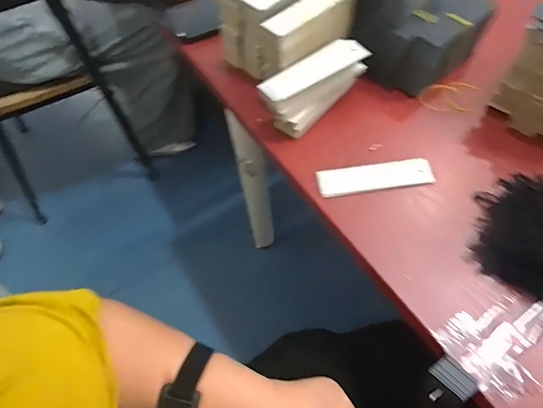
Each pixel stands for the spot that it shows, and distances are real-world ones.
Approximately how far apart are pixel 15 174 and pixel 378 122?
1.344 meters

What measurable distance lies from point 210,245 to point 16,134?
920mm

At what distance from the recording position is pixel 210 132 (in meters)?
1.530

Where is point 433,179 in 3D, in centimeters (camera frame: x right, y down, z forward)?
(18.1, -2.7, 45.2)

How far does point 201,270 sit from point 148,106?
22.45 inches

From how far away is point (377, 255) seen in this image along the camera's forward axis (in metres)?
0.429

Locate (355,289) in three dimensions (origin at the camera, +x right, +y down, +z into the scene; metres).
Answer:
(0.275, 0.280, 1.330)

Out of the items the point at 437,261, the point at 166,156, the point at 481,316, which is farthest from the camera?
the point at 166,156

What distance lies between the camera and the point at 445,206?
0.449 meters

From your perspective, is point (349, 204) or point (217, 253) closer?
point (349, 204)

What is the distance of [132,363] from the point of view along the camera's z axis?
0.382 meters

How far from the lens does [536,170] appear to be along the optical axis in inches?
18.54

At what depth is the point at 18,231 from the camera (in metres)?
1.352

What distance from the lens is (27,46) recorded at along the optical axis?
957 mm

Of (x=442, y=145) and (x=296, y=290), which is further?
(x=296, y=290)

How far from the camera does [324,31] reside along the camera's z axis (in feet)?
1.590

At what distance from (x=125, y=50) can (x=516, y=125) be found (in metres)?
0.971

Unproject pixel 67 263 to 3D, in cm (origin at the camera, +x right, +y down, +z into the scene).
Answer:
(-67.0, 19.7, 132.7)

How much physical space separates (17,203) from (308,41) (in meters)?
1.343

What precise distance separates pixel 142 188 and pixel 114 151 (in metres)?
0.597

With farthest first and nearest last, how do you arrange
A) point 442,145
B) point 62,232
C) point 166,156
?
point 166,156
point 62,232
point 442,145

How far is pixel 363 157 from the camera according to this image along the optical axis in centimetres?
48.8

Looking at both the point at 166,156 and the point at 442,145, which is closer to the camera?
the point at 442,145
